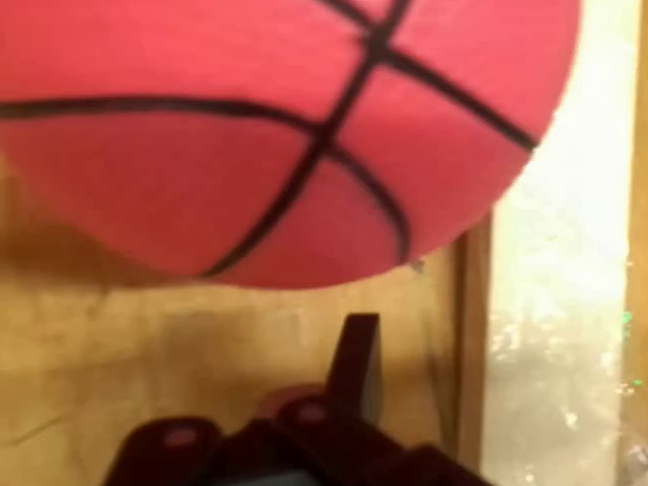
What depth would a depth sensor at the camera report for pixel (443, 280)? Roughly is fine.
23 centimetres.
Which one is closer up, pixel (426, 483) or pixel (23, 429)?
Pixel (426, 483).
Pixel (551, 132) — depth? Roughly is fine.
21 centimetres.
